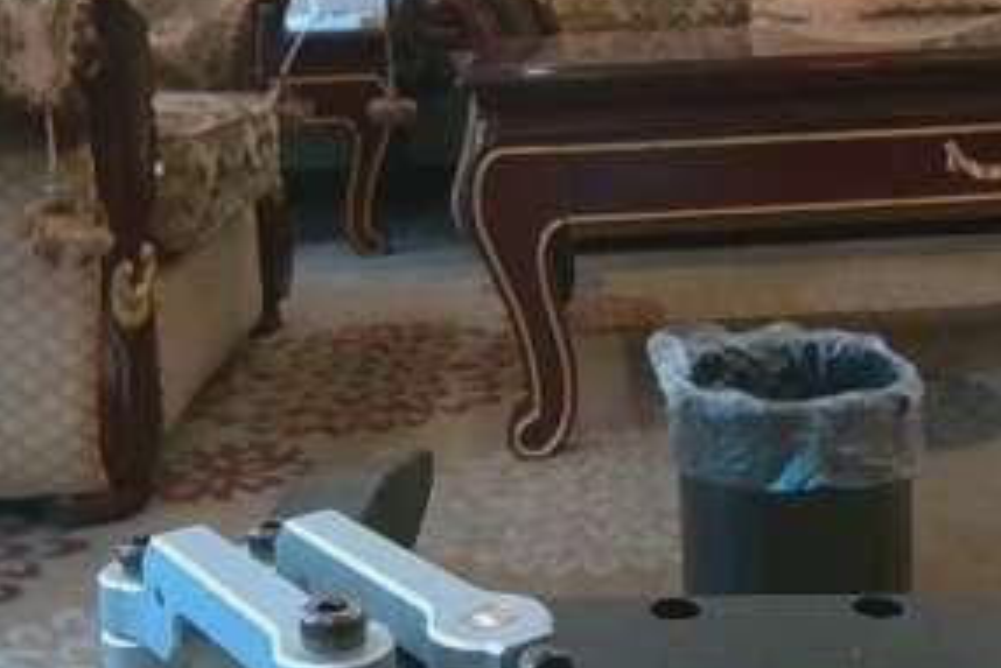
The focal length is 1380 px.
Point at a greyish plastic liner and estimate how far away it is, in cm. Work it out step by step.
Position in the image: (782, 407)
Opposite edges: (666, 407), (922, 407)
Size in the image = 922 - 666 = 256 px
Real size ≈ 22.6 cm
Depth = focal length · real size / size in the image = 1380 · 22.6 / 256 = 121.8 cm
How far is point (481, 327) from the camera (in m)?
2.477
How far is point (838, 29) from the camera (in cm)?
222.5
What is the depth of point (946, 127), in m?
1.800
